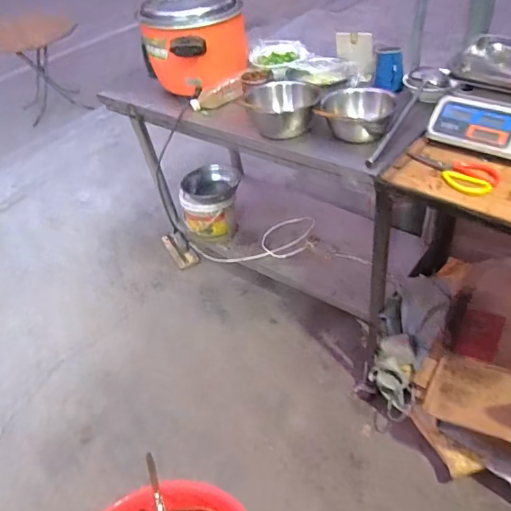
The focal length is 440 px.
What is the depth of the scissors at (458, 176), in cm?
88.1
